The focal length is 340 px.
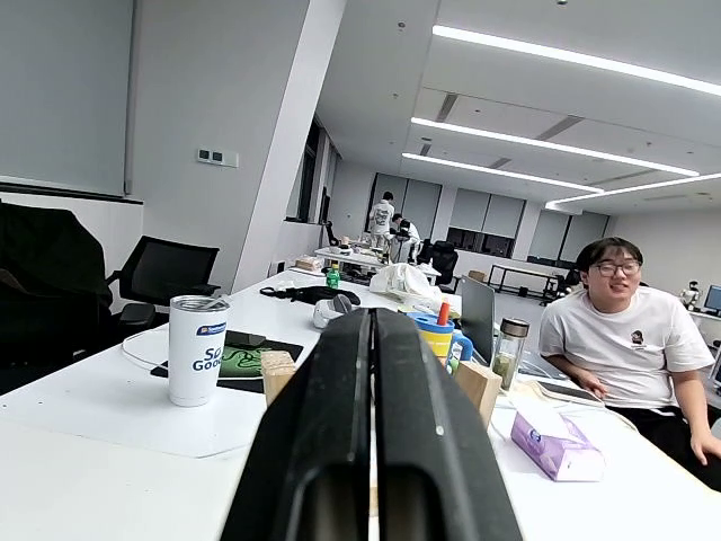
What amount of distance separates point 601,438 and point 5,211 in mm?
2051

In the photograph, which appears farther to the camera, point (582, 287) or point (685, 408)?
point (582, 287)

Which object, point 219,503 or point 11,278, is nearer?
point 219,503

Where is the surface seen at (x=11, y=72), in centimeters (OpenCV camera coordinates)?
(-155.6, -97.2, 144.0)

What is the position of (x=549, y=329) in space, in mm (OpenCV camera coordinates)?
(712, 136, 1346)

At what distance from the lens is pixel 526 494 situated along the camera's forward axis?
0.505 metres

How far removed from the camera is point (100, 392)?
550 millimetres

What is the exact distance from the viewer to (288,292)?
4.558 ft

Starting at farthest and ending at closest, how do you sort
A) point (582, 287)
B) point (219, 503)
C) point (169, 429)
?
1. point (582, 287)
2. point (169, 429)
3. point (219, 503)

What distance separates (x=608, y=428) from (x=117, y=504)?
90.5 centimetres

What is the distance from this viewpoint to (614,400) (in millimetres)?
1202

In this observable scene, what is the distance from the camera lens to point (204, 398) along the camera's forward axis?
56.7 cm

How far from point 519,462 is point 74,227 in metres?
1.803

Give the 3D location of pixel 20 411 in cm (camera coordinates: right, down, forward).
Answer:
(-48.3, 16.2, 46.8)

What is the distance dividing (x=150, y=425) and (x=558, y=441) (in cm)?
62.7

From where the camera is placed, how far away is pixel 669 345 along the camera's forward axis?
115.6 cm

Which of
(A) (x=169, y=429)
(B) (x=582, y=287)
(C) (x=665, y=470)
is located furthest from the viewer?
(B) (x=582, y=287)

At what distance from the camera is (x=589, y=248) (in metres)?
1.231

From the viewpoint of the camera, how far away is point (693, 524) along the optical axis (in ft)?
1.613

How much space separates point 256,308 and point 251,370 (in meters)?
0.484

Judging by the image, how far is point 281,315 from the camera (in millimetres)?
1140

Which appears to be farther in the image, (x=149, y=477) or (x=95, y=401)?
(x=95, y=401)

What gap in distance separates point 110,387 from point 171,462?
23.0cm
